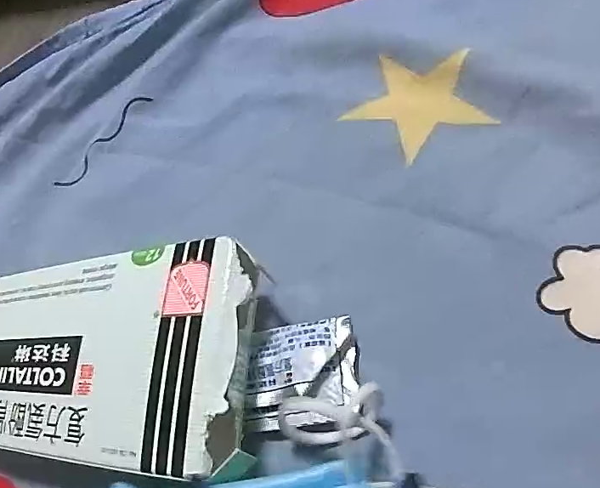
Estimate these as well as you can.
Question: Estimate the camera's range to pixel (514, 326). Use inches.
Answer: roughly 5.5 inches

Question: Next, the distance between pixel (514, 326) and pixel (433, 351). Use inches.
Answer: roughly 1.0 inches

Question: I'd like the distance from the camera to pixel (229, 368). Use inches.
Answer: roughly 5.3 inches

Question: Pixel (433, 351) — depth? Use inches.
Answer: roughly 5.7 inches

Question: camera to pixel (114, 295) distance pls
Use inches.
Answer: roughly 6.3 inches

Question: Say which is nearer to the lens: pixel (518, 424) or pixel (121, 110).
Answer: pixel (518, 424)

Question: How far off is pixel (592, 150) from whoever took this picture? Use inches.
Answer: roughly 6.0 inches

